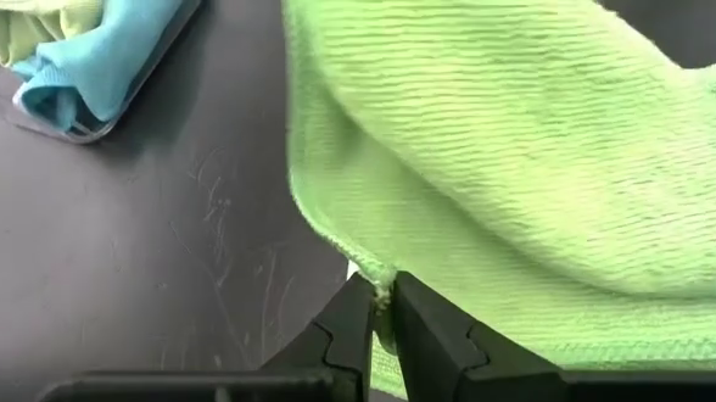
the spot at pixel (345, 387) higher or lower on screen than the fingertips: Lower.
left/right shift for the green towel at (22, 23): Left: 10 inches.
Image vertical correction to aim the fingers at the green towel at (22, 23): Up.
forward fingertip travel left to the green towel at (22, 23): 9 inches.
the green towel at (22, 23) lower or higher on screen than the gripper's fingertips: Higher.
